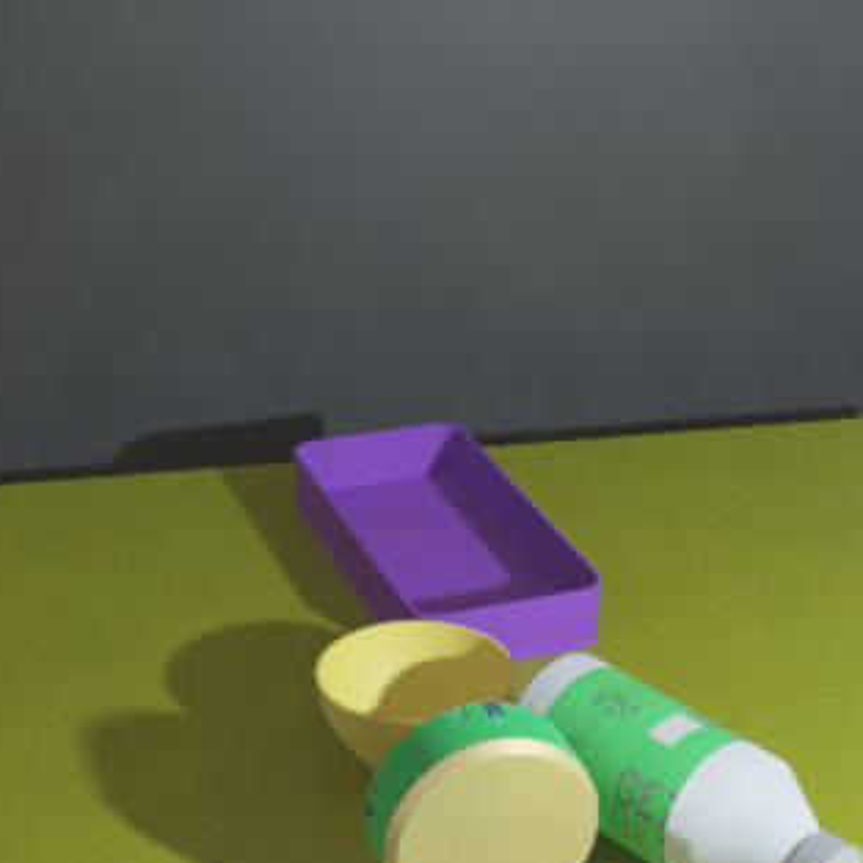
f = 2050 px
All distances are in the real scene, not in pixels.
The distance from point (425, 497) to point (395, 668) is 21 centimetres.
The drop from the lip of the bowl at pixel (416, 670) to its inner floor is 4 centimetres.
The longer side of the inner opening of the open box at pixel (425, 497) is 20 centimetres.
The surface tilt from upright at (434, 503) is 90 deg.
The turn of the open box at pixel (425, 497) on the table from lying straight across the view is 70 deg.
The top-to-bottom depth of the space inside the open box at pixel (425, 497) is 3 centimetres.
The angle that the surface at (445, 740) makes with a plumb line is 68 deg.
